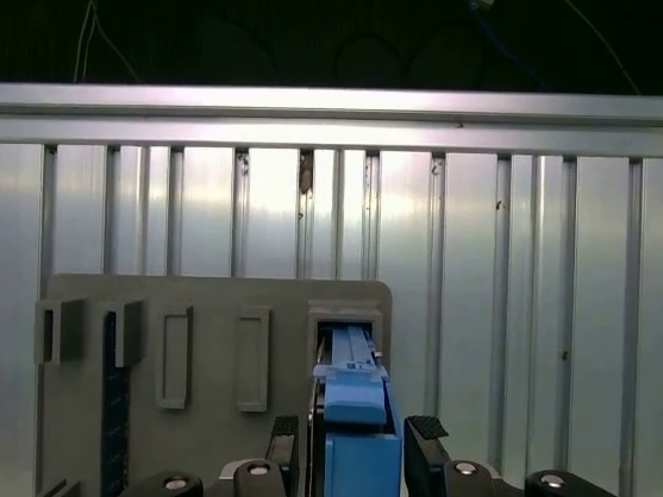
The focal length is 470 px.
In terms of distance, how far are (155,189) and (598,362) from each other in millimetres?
290

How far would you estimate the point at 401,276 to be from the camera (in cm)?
28.8

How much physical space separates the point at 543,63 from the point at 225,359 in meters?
1.143

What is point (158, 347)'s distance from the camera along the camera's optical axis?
0.882 ft

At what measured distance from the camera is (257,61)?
1.142 meters

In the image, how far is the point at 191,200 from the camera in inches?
11.38

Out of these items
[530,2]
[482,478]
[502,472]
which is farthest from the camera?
[530,2]

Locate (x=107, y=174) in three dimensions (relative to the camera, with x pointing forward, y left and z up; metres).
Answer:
(0.290, 0.139, 0.046)

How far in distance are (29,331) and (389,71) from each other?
1.024 metres

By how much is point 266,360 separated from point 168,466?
0.091m

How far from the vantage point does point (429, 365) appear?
287 millimetres

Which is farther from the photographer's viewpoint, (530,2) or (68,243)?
(530,2)

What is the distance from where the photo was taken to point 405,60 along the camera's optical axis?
44.64 inches

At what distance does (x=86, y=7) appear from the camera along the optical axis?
3.771ft

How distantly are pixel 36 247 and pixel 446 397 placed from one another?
27.0 centimetres

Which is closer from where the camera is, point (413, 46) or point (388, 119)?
point (388, 119)

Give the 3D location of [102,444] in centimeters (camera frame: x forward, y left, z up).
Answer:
(25.2, 12.4, -10.7)

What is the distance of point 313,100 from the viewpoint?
0.288 metres

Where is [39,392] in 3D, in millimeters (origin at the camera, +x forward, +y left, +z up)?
(288, 182, -90)

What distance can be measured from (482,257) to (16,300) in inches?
11.40

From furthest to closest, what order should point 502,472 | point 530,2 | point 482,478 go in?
point 530,2
point 502,472
point 482,478

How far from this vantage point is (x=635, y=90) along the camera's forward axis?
113.0 centimetres

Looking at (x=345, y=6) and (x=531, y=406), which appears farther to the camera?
(x=345, y=6)
